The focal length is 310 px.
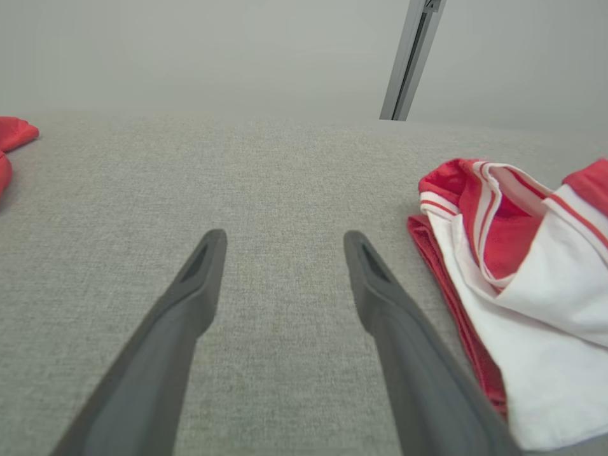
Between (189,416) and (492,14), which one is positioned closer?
(189,416)

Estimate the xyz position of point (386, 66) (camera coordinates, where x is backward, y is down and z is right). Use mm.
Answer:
(-634, -335, 171)

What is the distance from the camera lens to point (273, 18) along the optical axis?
561mm

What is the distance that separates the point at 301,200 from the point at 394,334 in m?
0.173

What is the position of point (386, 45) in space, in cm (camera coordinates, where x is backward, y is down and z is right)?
(-60.8, -36.5, 16.5)

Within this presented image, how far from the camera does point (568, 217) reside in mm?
158

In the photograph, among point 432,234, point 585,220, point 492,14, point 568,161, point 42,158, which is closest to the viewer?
point 585,220

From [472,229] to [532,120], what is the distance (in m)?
0.752

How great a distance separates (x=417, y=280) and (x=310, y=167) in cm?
13.8

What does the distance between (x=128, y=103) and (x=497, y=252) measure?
0.736m

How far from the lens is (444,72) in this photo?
654 millimetres

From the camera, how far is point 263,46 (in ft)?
1.939

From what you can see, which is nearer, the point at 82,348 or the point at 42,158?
the point at 82,348

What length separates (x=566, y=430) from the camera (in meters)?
0.132

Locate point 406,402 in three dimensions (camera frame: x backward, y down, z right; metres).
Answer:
(-0.063, 0.035, 0.020)

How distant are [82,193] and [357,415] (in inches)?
9.23

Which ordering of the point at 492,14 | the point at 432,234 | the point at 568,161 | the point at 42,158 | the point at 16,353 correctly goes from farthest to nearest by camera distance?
the point at 492,14 → the point at 568,161 → the point at 42,158 → the point at 432,234 → the point at 16,353

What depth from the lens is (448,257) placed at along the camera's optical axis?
17.5 cm

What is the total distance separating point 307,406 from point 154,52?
68.4cm

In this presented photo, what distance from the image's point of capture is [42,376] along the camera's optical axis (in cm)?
13.1

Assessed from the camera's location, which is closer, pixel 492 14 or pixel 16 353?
pixel 16 353

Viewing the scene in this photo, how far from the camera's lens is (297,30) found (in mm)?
578

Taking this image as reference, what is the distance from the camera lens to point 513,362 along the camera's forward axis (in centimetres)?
14.3
